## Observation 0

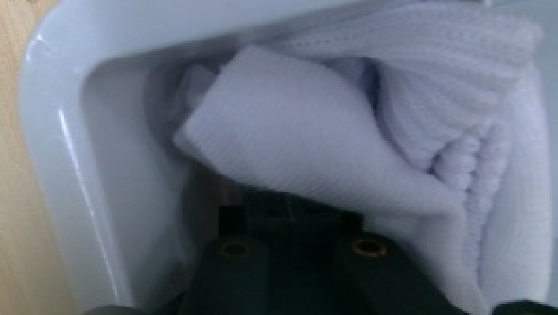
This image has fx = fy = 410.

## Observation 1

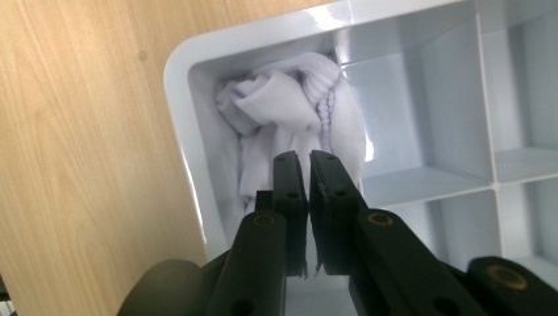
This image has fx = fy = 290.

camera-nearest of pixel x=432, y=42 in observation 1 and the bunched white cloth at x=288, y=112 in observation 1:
The bunched white cloth at x=288, y=112 in observation 1
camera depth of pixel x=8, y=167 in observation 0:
5 inches
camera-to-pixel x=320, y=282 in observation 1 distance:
8 inches
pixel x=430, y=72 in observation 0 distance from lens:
3 inches
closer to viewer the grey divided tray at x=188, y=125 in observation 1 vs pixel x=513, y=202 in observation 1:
The grey divided tray at x=188, y=125 in observation 1
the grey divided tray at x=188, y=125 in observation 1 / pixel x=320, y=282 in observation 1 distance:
6 inches
